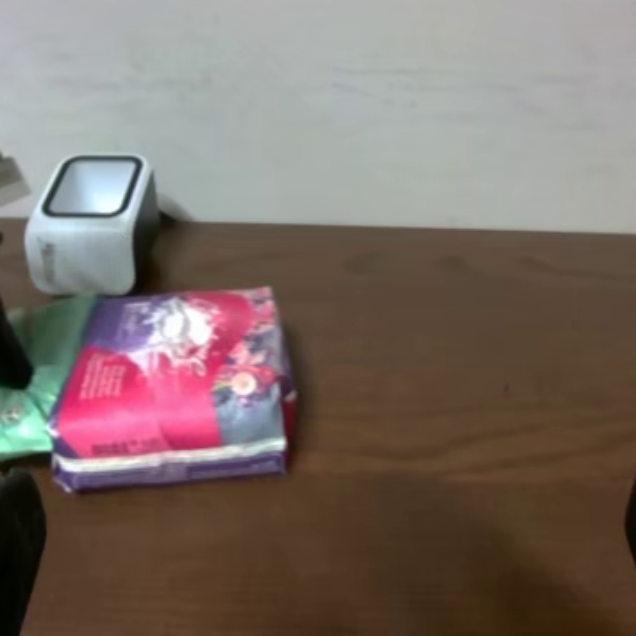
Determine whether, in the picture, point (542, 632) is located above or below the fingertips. below
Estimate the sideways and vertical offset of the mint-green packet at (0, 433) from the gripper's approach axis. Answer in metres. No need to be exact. 0.17 m to the left and 0.11 m down
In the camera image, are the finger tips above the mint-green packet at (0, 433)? no
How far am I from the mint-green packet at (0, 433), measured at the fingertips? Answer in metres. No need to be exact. around 0.27 m
